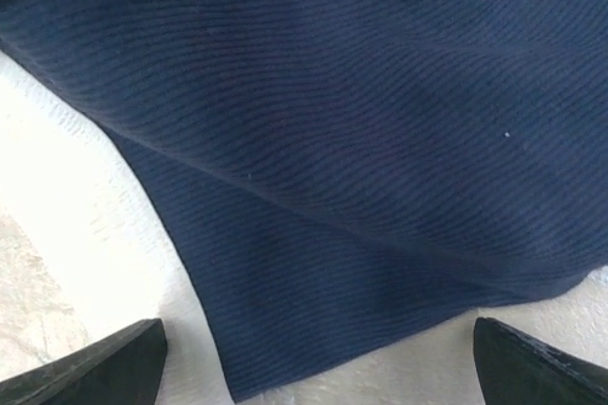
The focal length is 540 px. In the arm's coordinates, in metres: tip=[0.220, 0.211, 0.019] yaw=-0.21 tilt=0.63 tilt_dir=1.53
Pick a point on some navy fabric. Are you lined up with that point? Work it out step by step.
Navy fabric: at (426, 117)
Where the gripper would land if lowered straight down: (320, 308)
Error right in the image ≈ 0.028 m
Error up in the image ≈ 0.054 m
Image right, in the arm's axes = (cos(yaw), sin(yaw)) = (cos(-0.21), sin(-0.21)) = (0.978, -0.208)
Image up, in the arm's axes = (-sin(yaw), cos(yaw)) = (0.208, 0.978)
Move = error right · image right + error up · image up = 0.028 · (0.978, -0.208) + 0.054 · (0.208, 0.978) = (0.039, 0.047) m
Target = tip + move = (0.220, 0.211) + (0.039, 0.047) = (0.259, 0.258) m
Length of the move = √(0.039² + 0.047²) = 0.061 m
Lined up (within 0.02 m)? 0.061 ≥ 0.02, so no
